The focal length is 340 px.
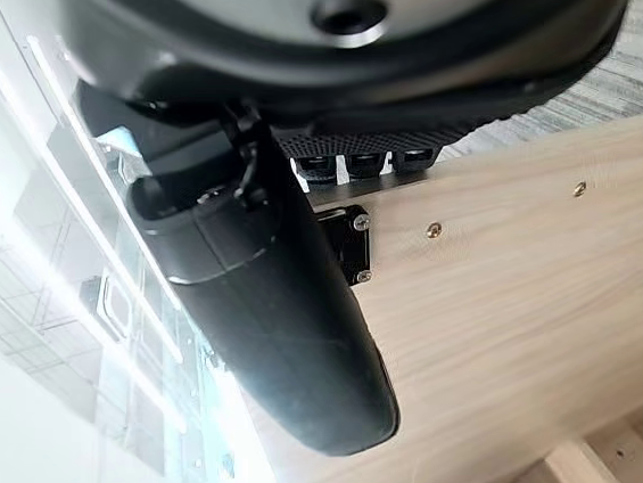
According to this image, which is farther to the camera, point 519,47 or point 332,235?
point 332,235

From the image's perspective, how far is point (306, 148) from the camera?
0.082 meters

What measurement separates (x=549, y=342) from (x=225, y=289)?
0.966 ft

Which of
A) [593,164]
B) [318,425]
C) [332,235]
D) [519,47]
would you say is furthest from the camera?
[593,164]

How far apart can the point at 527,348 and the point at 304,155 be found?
26.0 cm

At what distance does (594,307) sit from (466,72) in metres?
0.293

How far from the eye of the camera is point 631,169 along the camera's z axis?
189 mm

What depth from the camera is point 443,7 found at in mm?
43

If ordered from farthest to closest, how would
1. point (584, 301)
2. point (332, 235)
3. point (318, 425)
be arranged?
point (584, 301) → point (332, 235) → point (318, 425)

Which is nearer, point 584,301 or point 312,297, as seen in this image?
point 312,297

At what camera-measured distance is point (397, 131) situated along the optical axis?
0.211 feet

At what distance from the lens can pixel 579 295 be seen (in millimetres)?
245

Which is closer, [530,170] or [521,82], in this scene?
[521,82]

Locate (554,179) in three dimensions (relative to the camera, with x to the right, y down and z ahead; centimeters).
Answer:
(11.9, -3.1, 17.5)

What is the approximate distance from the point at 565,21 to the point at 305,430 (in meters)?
0.086

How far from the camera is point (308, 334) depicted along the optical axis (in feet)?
0.212

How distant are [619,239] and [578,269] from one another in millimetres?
32

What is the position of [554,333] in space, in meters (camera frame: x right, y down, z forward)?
(0.181, 0.071, 0.262)

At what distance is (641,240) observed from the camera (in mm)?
232

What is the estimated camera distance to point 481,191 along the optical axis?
0.164 meters

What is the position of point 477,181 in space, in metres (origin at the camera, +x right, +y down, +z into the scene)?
(0.073, -0.028, 0.160)

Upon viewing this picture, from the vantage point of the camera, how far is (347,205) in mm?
143
